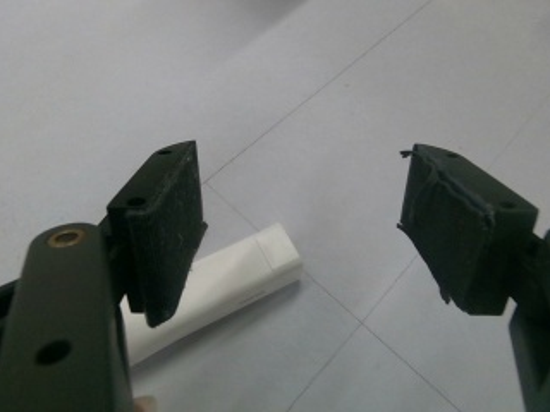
- distance camera to the surface at 437,292: 148 millimeters
- the surface at 377,227 distance to camera: 162 millimeters
- the surface at 473,179 z-depth: 83 millimeters
- camera-nearest of the surface at 329,145 and the surface at 545,261: The surface at 545,261
- camera depth of the surface at 279,23: 229 millimeters
- the surface at 48,150 depth estimate: 186 millimeters
